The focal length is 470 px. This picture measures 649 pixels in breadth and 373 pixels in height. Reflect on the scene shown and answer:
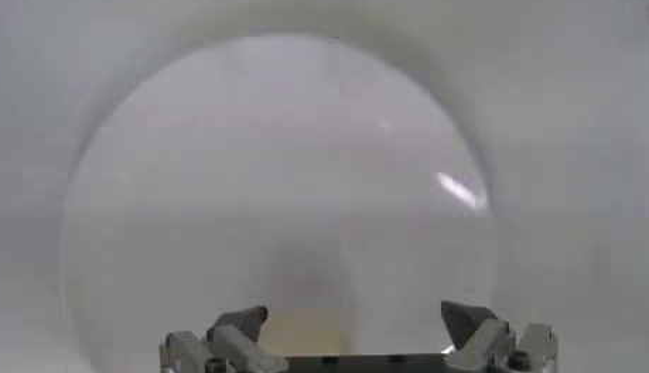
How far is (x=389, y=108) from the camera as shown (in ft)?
1.22

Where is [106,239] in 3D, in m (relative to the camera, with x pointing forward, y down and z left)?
(0.335, 0.038, 0.155)

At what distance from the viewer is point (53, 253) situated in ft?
1.13

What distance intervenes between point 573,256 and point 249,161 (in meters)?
0.28

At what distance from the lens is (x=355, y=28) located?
394mm

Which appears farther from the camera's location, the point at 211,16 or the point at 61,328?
the point at 211,16

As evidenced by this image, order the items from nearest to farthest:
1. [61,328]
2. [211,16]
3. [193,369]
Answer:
1. [193,369]
2. [61,328]
3. [211,16]

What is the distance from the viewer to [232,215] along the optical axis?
0.36m

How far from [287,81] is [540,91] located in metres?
0.22

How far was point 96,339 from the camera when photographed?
1.051 ft

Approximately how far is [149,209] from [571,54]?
37.7 cm

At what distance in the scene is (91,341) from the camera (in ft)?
1.05

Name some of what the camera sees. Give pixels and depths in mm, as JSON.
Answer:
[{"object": "baozi", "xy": [306, 328], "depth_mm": 345}]

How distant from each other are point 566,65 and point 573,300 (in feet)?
0.67

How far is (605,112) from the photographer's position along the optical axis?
40.1cm

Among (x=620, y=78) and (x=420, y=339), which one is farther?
(x=620, y=78)

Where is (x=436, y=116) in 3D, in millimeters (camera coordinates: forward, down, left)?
(368, -55, -88)

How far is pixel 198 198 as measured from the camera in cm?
35.5
